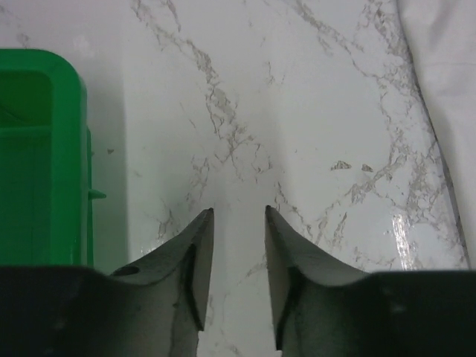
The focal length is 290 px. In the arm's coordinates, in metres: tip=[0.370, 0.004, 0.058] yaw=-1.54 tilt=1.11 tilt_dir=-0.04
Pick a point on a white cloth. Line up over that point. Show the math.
White cloth: pixel (439, 26)
Spot straight below the gripper: (230, 222)
Offset right in the picture ~ 0.172 m
Offset up in the picture ~ 0.163 m
Picture right, in the arm's axes = (cos(yaw), sin(yaw)) = (cos(-1.54), sin(-1.54)) = (0.031, -1.000)
Picture up, in the arm's axes = (-sin(yaw), cos(yaw)) = (1.000, 0.031)
Move = offset right * picture right + offset up * picture up = 0.172 * (0.031, -1.000) + 0.163 * (1.000, 0.031) = (0.168, -0.167) m
Target = tip + move = (0.370, 0.004) + (0.168, -0.167) = (0.538, -0.163) m
Distance to move = sqrt(0.168**2 + (-0.167)**2) = 0.237 m
Lined up to begin with (within 0.02 m)? 0.237 >= 0.02, so no
